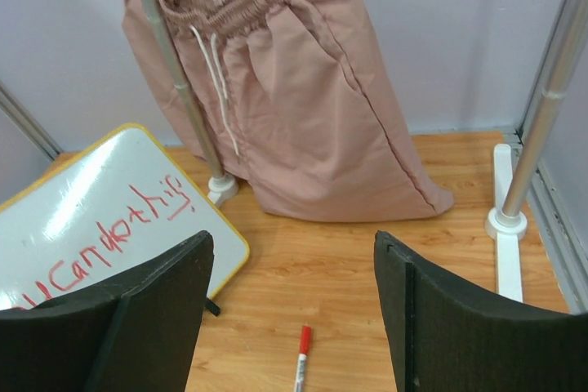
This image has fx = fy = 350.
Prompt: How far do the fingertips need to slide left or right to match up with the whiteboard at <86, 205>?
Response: Left 11.5 inches.

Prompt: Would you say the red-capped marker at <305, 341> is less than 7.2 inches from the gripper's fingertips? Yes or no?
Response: No.

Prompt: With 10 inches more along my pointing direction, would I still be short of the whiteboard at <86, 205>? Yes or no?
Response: No.

